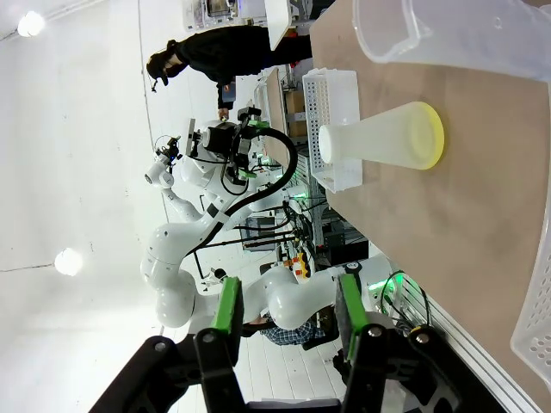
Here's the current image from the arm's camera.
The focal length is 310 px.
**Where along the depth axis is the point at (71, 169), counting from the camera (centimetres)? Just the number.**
409.6

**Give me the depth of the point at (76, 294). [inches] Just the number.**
180.3

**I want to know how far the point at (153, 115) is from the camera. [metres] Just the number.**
4.042

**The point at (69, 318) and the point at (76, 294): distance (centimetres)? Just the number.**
72.9

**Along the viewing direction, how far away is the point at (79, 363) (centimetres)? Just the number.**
309.2

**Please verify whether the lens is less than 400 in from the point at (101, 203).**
Yes

